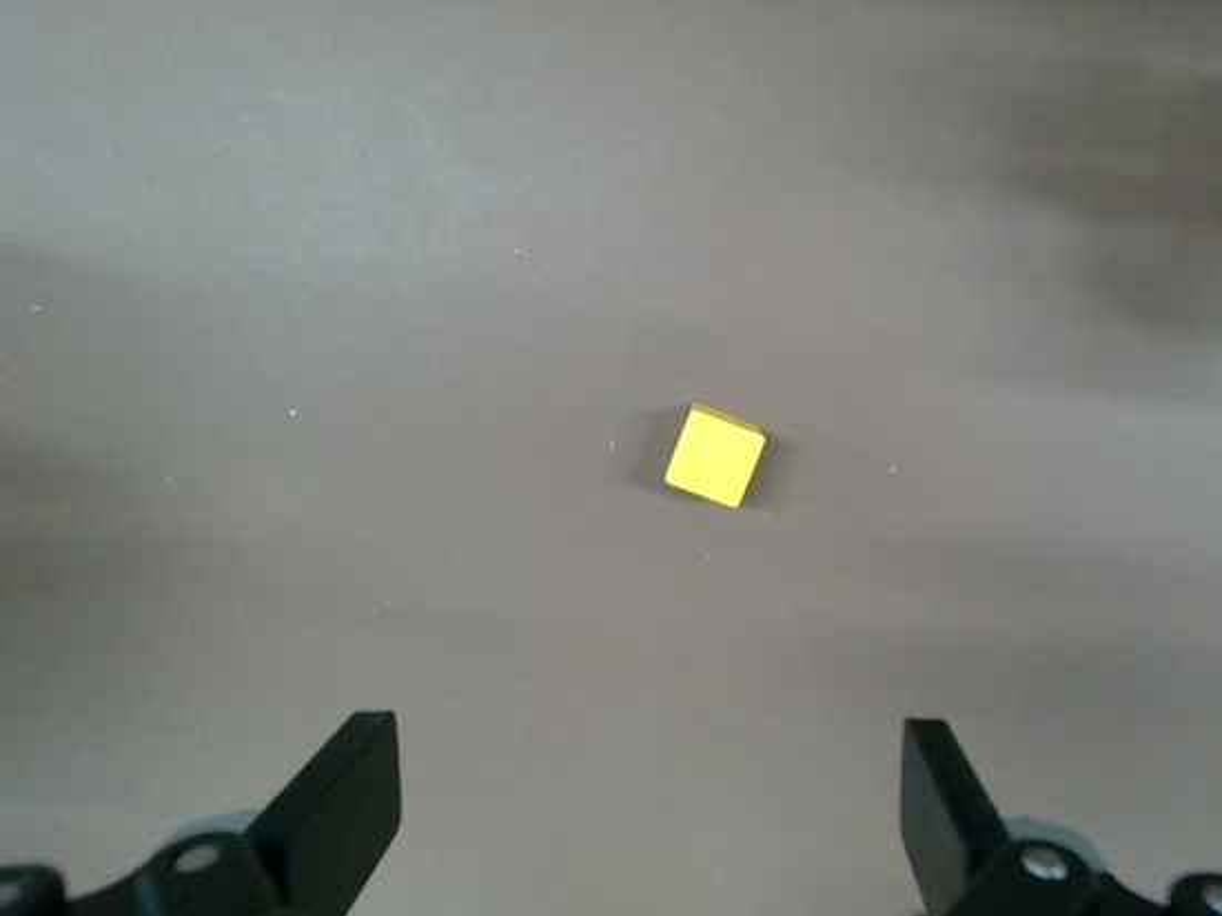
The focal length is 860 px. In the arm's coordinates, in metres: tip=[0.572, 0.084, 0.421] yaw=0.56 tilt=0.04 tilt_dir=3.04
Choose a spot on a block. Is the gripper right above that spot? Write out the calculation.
Block: pixel (717, 455)
Going straight down, the gripper lands at: (711, 466)
Gap right in the image ≈ 0.003 m
Gap up in the image ≈ 0.007 m
Image right, in the arm's axes = (cos(yaw), sin(yaw)) = (cos(0.56), sin(0.56)) = (0.847, 0.531)
Image up, in the arm's axes = (-sin(yaw), cos(yaw)) = (-0.531, 0.847)
Move = gap right * image right + gap up * image up = 0.003 * (0.847, 0.531) + 0.007 * (-0.531, 0.847) = (-0.001, 0.008) m
Goal = tip + move = (0.572, 0.084) + (-0.001, 0.008) = (0.571, 0.092) m
Length of the move = sqrt((-0.001)^2 + 0.008^2) = 0.008 m
Lined up (within 0.02 m)? 0.008 < 0.02, so yes
